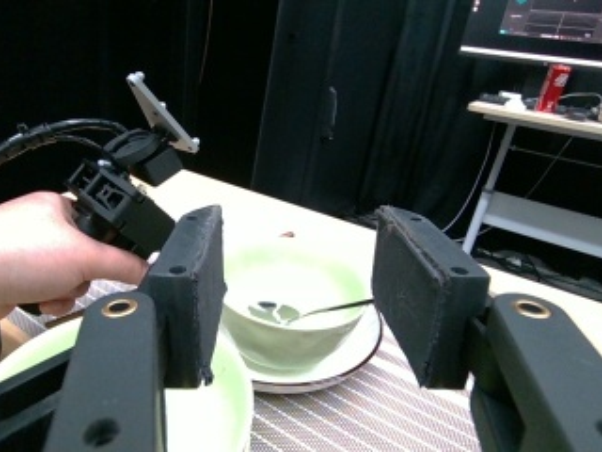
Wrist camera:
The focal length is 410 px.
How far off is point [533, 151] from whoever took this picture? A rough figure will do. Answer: 72in
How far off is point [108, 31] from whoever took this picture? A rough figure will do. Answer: 47in
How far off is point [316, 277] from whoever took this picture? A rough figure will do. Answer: 14in
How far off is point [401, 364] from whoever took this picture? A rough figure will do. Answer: 14in
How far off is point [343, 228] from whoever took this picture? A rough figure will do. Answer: 23in
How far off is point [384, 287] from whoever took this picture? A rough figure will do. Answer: 4in
